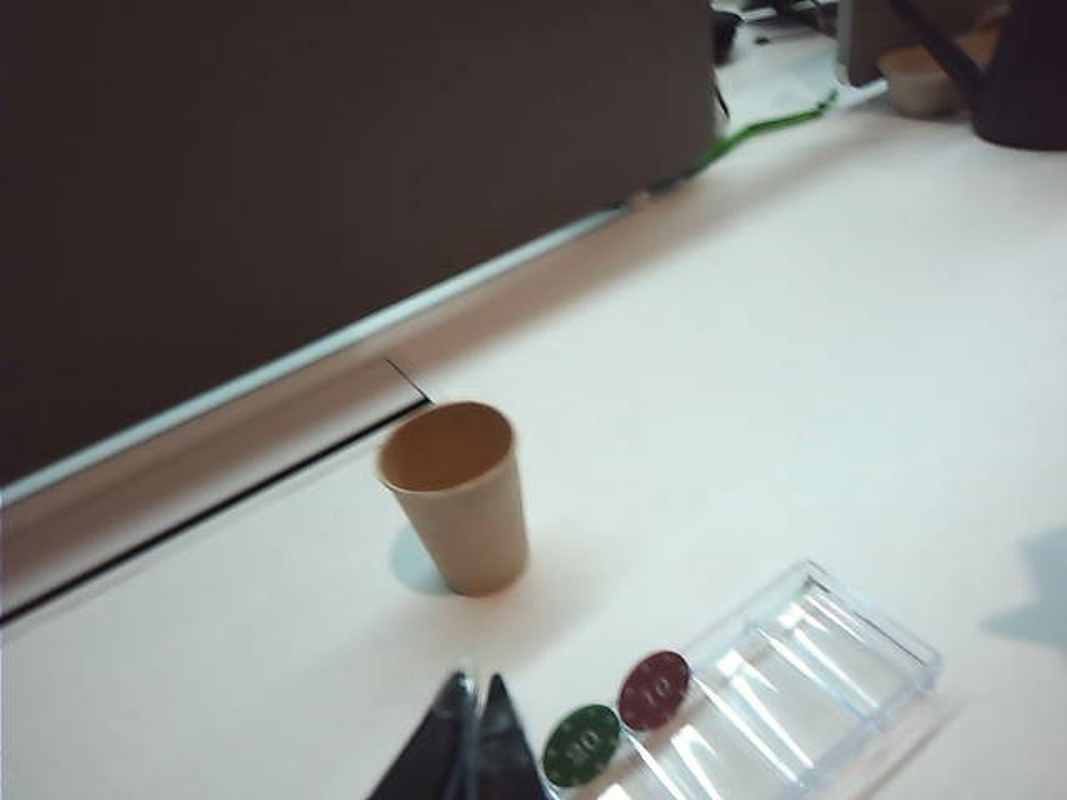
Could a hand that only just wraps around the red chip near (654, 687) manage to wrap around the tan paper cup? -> No.
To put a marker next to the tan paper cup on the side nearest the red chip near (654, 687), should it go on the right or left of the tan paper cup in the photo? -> Right.
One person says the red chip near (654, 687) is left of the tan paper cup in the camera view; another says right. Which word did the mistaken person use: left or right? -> Left.
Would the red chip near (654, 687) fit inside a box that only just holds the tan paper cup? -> Yes.
